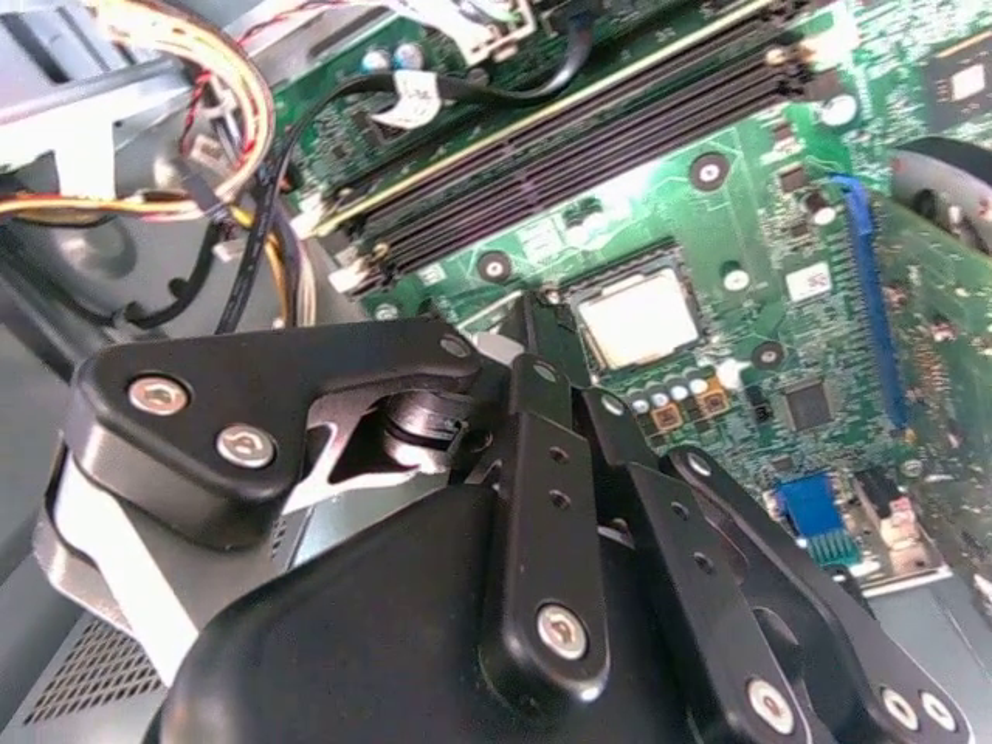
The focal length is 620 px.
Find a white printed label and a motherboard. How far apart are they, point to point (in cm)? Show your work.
White printed label: pixel (808, 282), depth ≈ 20.6 cm
Motherboard: pixel (701, 200), depth ≈ 19.3 cm
Gap across the image ≈ 4.7 cm
Depth gap = 20.6 - 19.3 = 1.3 cm
Straight-line distance = sqrt(gap across the image^2 + depth gap^2) = sqrt(4.7^2 + 1.3^2) = 4.9 cm
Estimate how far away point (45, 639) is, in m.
0.189
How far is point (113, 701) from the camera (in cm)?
14.5
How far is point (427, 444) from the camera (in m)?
0.114
